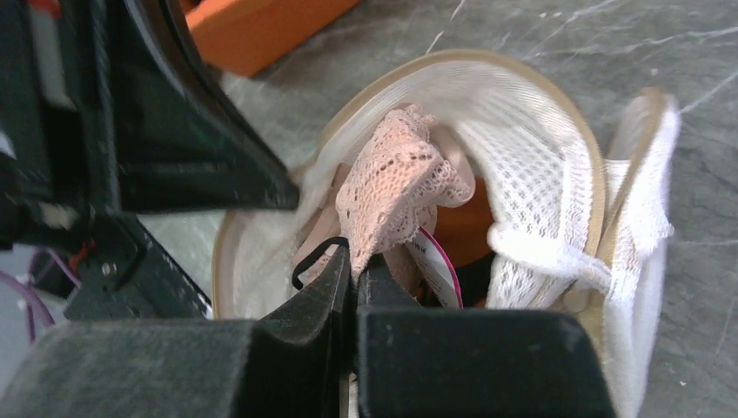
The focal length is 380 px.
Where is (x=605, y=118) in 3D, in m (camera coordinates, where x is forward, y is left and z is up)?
(0.266, -0.163, 0.063)

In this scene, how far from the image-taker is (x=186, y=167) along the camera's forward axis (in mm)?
165

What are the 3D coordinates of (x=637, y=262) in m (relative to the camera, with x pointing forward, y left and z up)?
(0.122, -0.085, -0.018)

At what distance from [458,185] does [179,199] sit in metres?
0.12

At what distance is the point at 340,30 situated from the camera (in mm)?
370

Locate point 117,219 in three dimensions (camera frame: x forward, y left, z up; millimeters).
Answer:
(408, 281, -14)

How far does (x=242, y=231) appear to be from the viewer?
0.673ft

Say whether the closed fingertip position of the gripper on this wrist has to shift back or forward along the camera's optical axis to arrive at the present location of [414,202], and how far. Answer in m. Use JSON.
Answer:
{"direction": "back", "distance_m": 0.024}

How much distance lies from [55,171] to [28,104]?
0.03 m

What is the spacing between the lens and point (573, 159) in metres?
0.14

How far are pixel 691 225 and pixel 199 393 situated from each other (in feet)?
0.96

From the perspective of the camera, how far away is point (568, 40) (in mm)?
289

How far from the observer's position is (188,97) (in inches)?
5.64

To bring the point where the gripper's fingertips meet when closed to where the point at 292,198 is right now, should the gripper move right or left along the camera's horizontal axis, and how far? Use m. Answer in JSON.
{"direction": "left", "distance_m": 0.036}

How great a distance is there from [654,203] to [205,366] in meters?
0.14

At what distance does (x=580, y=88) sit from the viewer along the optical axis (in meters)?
0.28

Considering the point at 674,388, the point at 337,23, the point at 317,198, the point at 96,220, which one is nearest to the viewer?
the point at 317,198

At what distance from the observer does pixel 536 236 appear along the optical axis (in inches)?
4.99

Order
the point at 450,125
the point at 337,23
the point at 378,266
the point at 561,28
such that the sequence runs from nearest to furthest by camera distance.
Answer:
the point at 378,266 < the point at 450,125 < the point at 561,28 < the point at 337,23

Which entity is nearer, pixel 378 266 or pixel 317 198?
pixel 378 266

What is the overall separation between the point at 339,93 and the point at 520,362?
0.34 meters

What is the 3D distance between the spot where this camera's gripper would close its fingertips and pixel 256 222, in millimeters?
81

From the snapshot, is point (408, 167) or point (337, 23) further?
point (337, 23)

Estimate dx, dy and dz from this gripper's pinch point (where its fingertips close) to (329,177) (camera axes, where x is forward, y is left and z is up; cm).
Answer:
(3.0, 1.6, 3.3)

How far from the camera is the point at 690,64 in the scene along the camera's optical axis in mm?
256

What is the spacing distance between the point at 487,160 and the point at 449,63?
0.04m

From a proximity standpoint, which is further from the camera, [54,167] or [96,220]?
[96,220]
